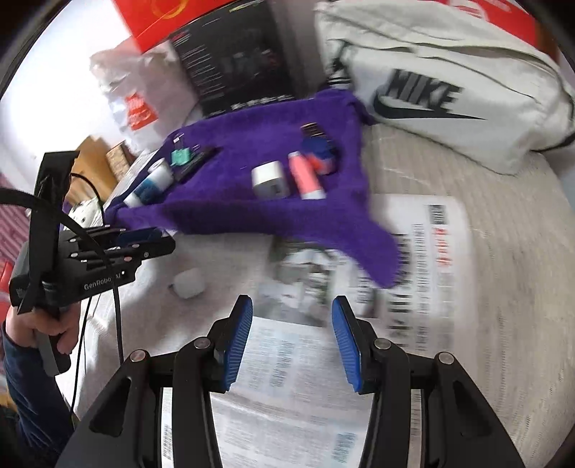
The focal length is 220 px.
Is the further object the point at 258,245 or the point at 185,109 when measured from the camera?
the point at 185,109

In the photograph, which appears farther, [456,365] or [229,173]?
[229,173]

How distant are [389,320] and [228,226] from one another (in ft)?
0.52

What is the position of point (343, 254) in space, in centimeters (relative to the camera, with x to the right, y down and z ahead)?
(4.0, 0.8, 17.0)

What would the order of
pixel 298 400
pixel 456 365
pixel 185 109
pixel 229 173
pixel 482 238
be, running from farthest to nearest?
pixel 185 109 > pixel 229 173 > pixel 482 238 > pixel 298 400 > pixel 456 365

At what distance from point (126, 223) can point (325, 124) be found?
0.31 m

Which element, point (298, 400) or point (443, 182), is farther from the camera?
point (443, 182)

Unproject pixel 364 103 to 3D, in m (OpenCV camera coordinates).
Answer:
(0.094, -0.185, 0.236)

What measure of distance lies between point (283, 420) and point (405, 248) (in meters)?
0.15

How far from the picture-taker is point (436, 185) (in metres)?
0.18

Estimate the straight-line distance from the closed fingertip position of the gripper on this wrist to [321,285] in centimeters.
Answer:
3.8

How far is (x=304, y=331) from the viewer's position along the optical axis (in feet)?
0.48

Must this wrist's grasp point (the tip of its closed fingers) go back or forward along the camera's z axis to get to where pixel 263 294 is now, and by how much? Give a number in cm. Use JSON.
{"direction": "forward", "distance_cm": 4.0}

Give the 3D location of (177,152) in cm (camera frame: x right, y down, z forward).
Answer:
(-19.2, -15.3, 30.9)

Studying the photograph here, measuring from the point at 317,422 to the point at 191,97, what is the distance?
21.52 inches

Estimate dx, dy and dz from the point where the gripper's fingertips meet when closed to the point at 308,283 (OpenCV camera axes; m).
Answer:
(0.011, -0.007, 0.036)

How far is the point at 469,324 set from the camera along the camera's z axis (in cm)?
11.1

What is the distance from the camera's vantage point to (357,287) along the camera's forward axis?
0.502 feet

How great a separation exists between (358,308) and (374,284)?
0.02 meters

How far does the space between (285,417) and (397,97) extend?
1.054 ft

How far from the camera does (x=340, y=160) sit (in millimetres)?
216

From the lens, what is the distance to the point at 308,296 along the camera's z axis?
6.29 inches

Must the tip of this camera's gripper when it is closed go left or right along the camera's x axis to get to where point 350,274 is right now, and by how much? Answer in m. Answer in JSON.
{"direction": "right", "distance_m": 0.042}

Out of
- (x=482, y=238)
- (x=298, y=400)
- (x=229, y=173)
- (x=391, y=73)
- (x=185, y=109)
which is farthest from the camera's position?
(x=185, y=109)

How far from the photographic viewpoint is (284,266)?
0.585 feet

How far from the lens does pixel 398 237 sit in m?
0.16

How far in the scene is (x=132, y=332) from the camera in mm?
172
